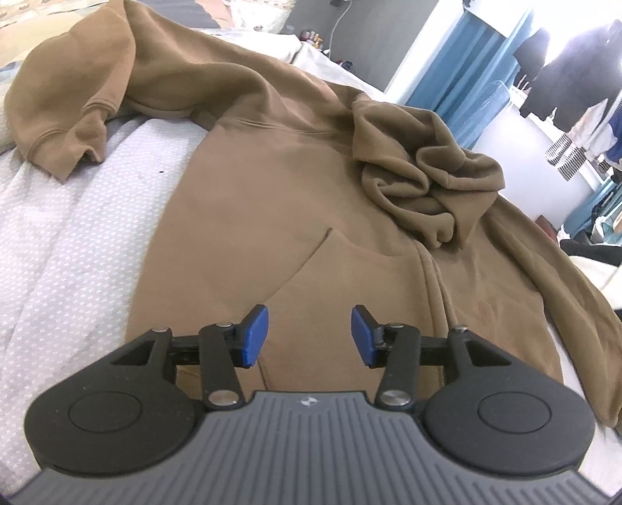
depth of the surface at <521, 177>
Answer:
~1.90 metres.
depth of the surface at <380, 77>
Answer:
~1.31 metres.
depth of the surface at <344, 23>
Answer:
~1.20 metres.
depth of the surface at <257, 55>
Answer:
~0.38 metres.
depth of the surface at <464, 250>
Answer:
~0.40 metres.
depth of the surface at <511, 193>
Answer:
~2.01 metres.
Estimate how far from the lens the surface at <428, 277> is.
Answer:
~0.28 metres.
